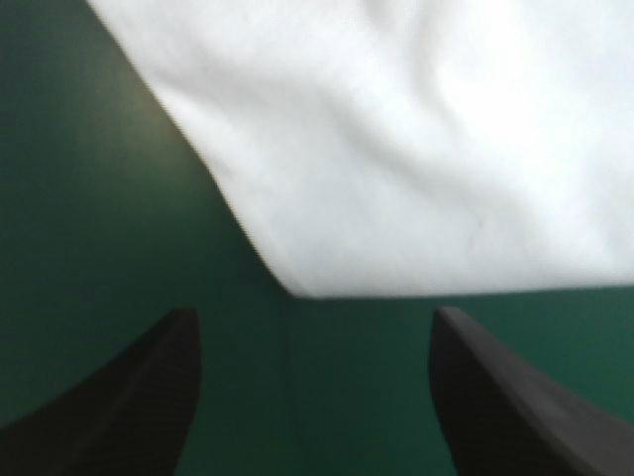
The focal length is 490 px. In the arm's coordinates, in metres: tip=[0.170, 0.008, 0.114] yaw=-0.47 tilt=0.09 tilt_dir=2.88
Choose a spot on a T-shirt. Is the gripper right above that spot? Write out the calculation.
T-shirt: at (397, 149)
Going straight down, the gripper lands at: (327, 272)
Offset right in the picture ≈ 0.021 m
Offset up in the picture ≈ 0.039 m
Picture right, in the arm's axes = (cos(yaw), sin(yaw)) = (cos(-0.47), sin(-0.47)) = (0.892, -0.453)
Picture up, in the arm's axes = (-sin(yaw), cos(yaw)) = (0.453, 0.892)
Move = offset right × picture right + offset up × picture up = 0.021 × (0.892, -0.453) + 0.039 × (0.453, 0.892) = (0.036, 0.025) m
Target = tip + move = (0.170, 0.008) + (0.036, 0.025) = (0.206, 0.033) m
Distance to move = √(0.036² + 0.025²) = 0.044 m
Lined up (within 0.02 m)? 0.044 ≥ 0.02, so no
